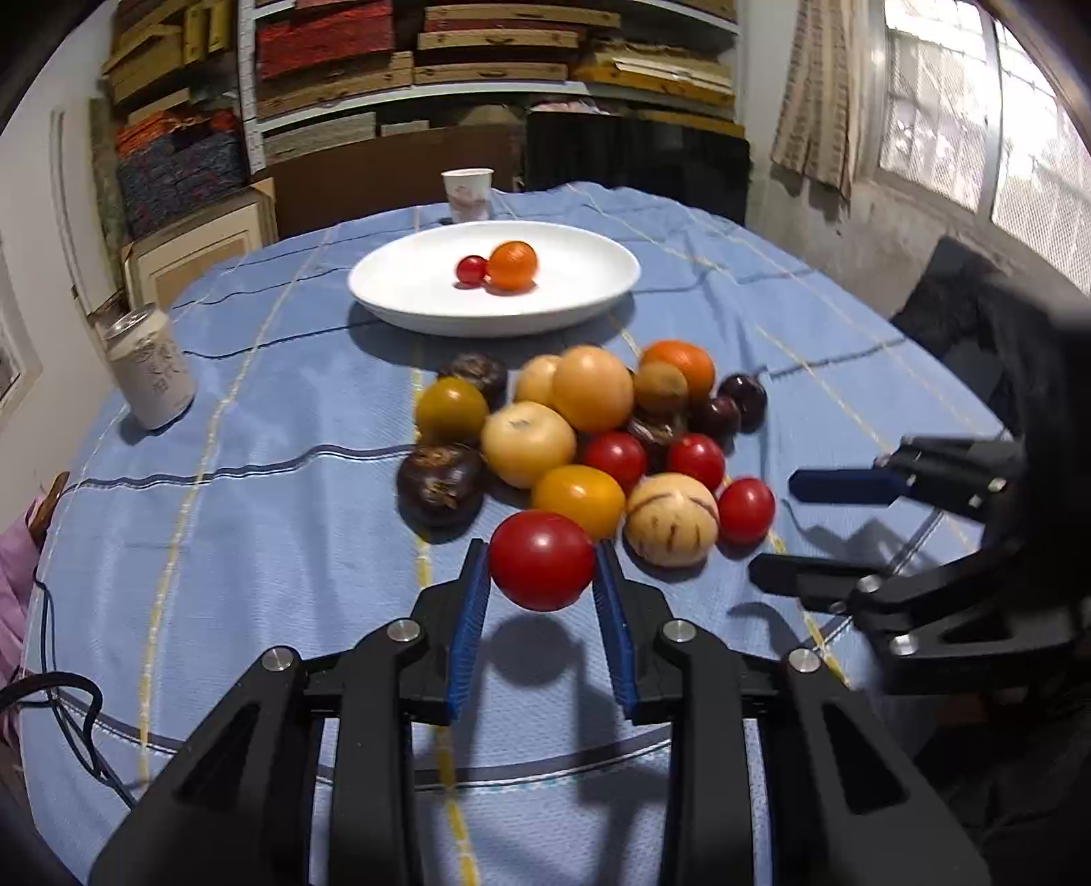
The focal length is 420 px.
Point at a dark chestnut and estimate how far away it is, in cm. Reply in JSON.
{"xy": [441, 481], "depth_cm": 17.7}
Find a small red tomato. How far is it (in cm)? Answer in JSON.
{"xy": [539, 555], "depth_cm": 11.0}
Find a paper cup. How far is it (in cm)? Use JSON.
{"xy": [468, 186], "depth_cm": 50.0}
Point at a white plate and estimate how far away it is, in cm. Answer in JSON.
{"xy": [407, 284], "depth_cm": 35.7}
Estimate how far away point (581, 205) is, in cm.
60.4
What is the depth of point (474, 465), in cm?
18.5
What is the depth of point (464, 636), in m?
0.08
